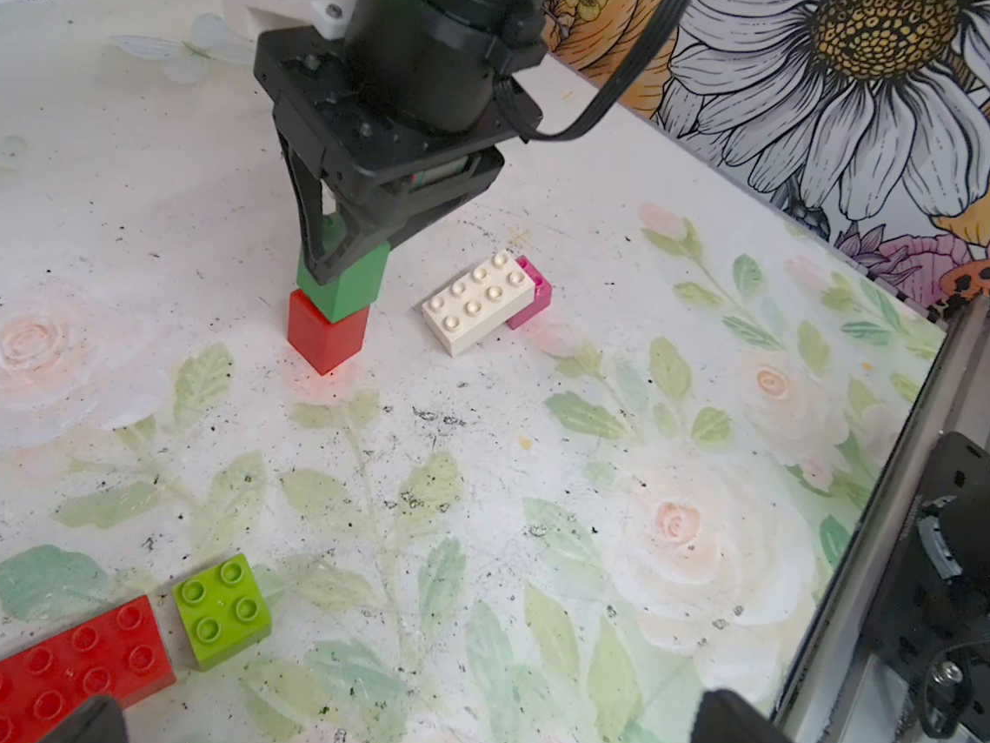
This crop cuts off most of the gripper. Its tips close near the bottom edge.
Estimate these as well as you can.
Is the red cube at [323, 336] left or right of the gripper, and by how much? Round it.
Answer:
left: 5 centimeters
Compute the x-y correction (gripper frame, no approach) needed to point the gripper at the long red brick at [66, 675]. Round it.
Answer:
left: 13 centimeters / down: 9 centimeters
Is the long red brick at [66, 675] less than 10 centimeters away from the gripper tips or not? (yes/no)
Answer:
no
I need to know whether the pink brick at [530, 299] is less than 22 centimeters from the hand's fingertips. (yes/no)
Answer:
no
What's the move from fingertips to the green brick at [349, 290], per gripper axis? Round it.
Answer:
left: 3 centimeters / up: 0 centimeters / forward: 22 centimeters
